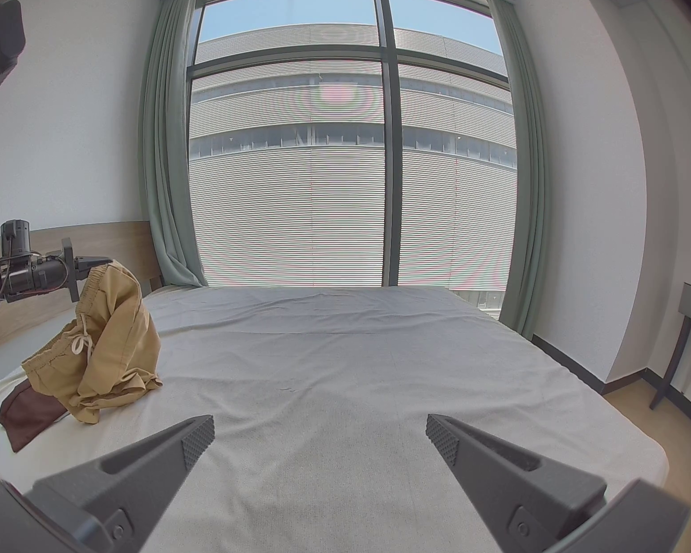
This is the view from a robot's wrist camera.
- depth to the surface at x=481, y=410: 0.4 m.
- distance from camera to the surface at x=516, y=337: 0.8 m.
- closer to camera (the surface at x=369, y=200 vs the surface at x=381, y=307): The surface at x=381, y=307.
